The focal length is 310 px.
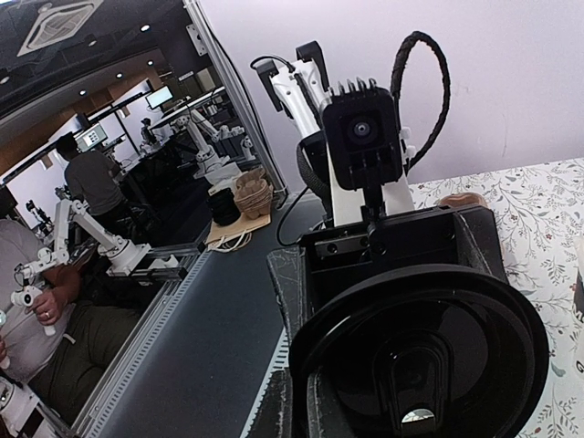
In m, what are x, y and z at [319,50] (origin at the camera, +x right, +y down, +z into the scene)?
(0.035, -0.221, 0.372)

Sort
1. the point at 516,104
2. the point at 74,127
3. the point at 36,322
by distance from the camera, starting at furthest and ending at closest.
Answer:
the point at 74,127
the point at 36,322
the point at 516,104

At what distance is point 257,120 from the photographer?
856mm

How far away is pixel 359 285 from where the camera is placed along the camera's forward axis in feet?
0.289

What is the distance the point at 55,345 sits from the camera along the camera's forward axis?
73.3 cm

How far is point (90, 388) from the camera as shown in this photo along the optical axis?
647 mm

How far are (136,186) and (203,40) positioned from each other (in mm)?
2657

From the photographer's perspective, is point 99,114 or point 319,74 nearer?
point 319,74

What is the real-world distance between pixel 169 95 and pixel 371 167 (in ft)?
12.927

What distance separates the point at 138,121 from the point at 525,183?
363.2cm

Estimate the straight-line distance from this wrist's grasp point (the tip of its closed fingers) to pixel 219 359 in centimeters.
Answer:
52.0

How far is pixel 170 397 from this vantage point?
50.0 cm

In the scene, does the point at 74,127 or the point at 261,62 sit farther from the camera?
the point at 74,127

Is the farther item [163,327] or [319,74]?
[163,327]

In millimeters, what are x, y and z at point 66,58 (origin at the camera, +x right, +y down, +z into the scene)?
(-3328, -2318, 3301)

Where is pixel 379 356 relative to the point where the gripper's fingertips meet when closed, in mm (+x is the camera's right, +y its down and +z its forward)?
(28, -5, 3)

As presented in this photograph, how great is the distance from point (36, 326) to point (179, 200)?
274.5 cm

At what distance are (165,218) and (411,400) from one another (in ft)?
10.737

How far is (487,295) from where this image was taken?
77 millimetres

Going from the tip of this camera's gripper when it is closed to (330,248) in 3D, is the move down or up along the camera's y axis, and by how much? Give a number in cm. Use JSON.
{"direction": "up", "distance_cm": 3.4}

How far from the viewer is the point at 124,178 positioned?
2.843 m

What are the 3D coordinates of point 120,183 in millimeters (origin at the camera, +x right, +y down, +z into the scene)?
(-1707, -330, 2750)

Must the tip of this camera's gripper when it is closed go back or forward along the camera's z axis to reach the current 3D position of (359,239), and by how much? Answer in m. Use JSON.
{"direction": "forward", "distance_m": 0.086}

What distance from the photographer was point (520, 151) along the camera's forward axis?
666 mm

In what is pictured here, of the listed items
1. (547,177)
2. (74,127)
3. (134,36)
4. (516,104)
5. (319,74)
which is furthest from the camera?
(134,36)

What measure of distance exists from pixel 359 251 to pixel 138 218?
320.0 centimetres

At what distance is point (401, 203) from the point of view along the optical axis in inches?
7.69
